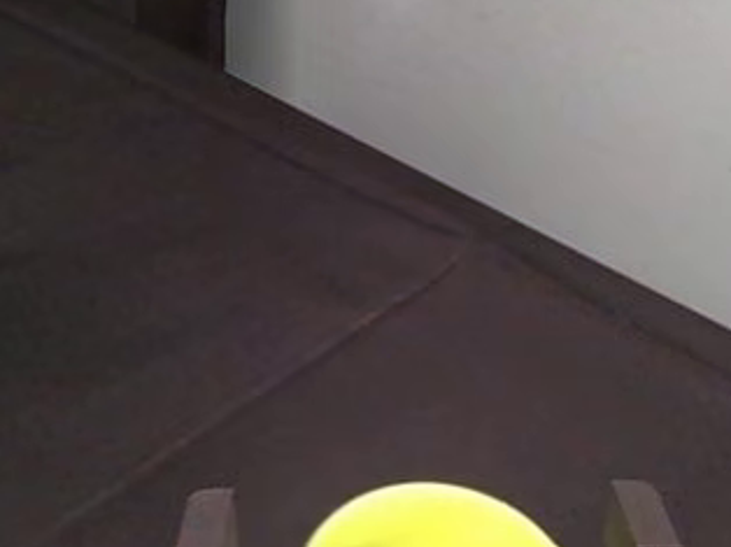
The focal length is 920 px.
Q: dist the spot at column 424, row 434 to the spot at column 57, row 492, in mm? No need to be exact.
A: About 140 mm
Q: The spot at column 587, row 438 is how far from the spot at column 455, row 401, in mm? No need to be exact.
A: About 55 mm
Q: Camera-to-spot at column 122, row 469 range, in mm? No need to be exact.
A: About 343 mm
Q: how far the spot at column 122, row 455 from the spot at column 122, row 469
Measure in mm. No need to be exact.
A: About 7 mm
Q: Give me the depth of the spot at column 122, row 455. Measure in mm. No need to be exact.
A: About 348 mm
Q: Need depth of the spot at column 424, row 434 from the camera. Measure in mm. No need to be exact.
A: About 370 mm
